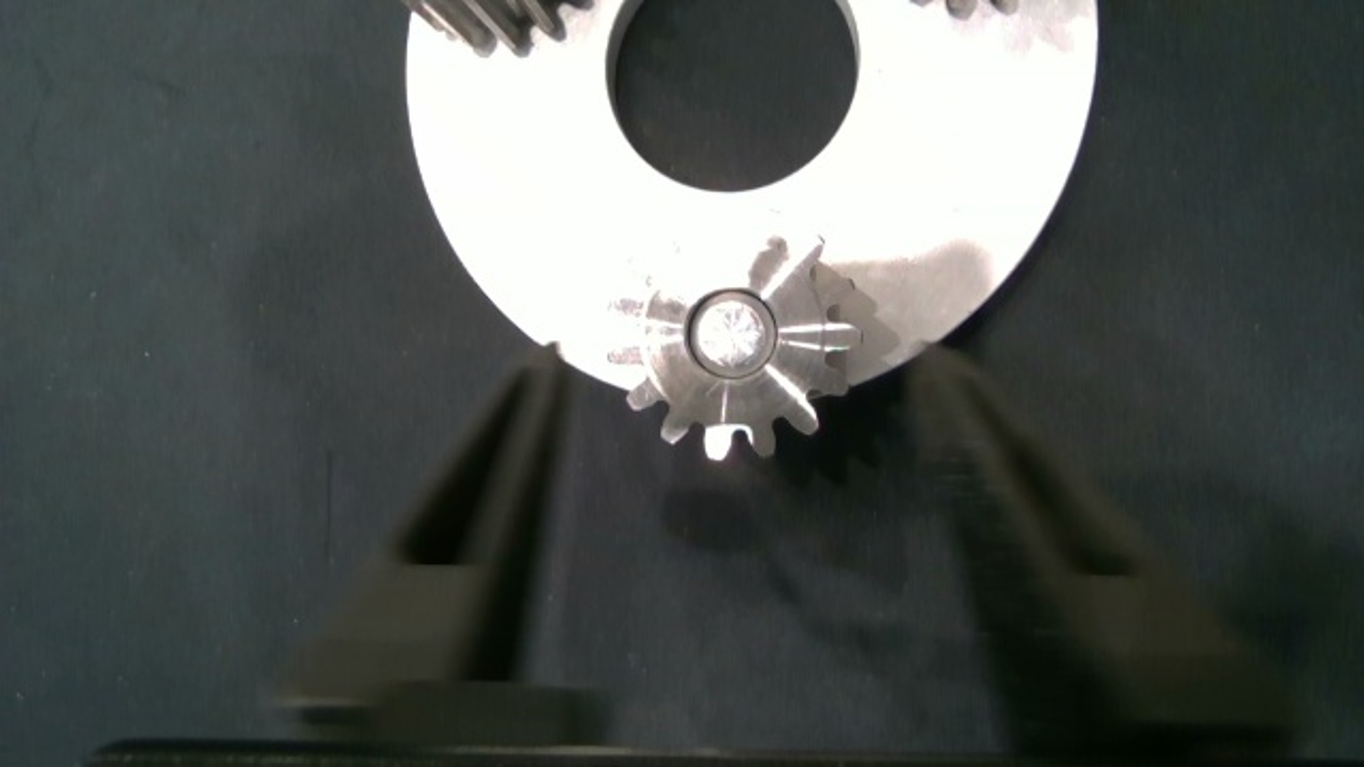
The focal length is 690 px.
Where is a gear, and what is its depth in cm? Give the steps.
Location: (740, 339)
Endpoints: (633, 407), (832, 319)
Size in pixels = sqrt((832 - 633)^2 + (407 - 319)^2) = 218 px
True size: about 3.6 cm
Depth = focal length * true size / size in pixels = 690 * 3.6 / 218 = 11.4 cm
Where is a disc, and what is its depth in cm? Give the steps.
Location: (926, 192)
Endpoints: (429, 193), (1060, 193)
Size in pixels = 1060 - 429 = 631 px
True size: about 13.4 cm
Depth = focal length * true size / size in pixels = 690 * 13.4 / 631 = 14.7 cm
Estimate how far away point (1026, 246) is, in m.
0.141
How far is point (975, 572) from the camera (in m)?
0.095
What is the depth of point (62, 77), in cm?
16.7
